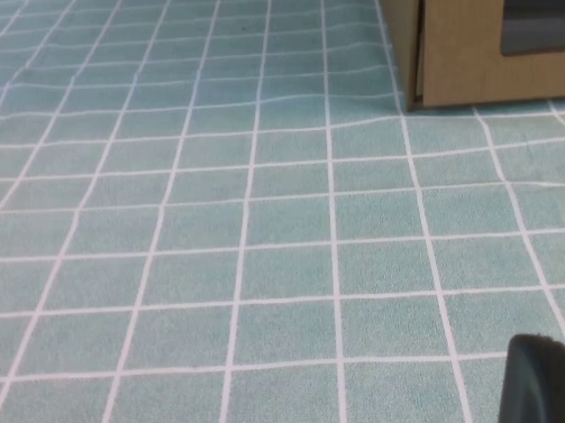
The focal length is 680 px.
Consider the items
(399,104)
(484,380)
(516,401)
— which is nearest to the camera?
(516,401)

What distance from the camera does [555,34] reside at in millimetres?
393

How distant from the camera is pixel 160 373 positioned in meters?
0.28

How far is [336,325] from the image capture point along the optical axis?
29.2 cm

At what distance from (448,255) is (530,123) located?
128 mm

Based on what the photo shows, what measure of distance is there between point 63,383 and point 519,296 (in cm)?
19.7

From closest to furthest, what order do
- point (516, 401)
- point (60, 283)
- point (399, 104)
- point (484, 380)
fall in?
point (516, 401)
point (484, 380)
point (60, 283)
point (399, 104)

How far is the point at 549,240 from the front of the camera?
1.059ft

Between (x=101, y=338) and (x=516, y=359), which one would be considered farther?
(x=101, y=338)

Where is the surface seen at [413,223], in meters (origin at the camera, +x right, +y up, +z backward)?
(0.066, -0.006, -0.341)

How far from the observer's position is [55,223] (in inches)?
14.47

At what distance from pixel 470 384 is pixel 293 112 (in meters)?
0.23

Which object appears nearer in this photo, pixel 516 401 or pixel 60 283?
pixel 516 401

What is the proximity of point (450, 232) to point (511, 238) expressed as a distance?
0.093 ft

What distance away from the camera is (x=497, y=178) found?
1.192ft

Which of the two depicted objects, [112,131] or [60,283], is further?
[112,131]

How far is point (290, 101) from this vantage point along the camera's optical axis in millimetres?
451

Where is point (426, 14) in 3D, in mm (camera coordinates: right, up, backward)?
(80, 109, -383)

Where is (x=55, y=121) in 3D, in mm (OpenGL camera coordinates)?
(-149, 59, -456)

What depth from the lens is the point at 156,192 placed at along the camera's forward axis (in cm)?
38.2

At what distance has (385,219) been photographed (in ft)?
1.13

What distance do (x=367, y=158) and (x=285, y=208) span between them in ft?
0.20

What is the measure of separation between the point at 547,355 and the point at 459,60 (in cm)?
31.8
